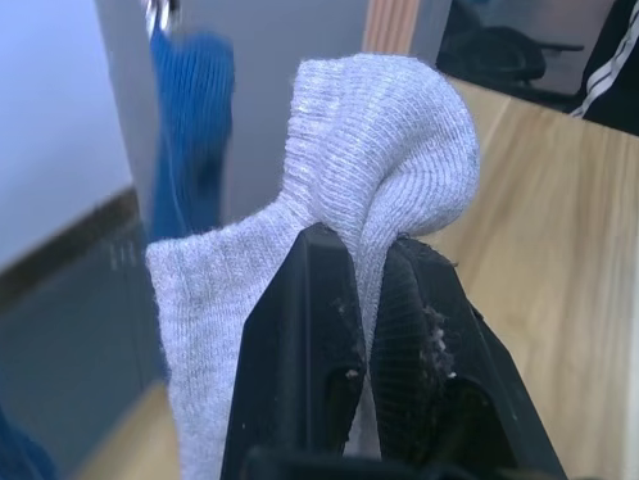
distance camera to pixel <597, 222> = 39.2 centimeters.
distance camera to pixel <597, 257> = 36.5 centimeters.
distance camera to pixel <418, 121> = 9.5 centimeters.
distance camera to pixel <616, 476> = 24.9 centimeters.
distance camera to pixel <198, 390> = 10.0 centimeters.
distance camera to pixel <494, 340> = 7.0 centimeters.
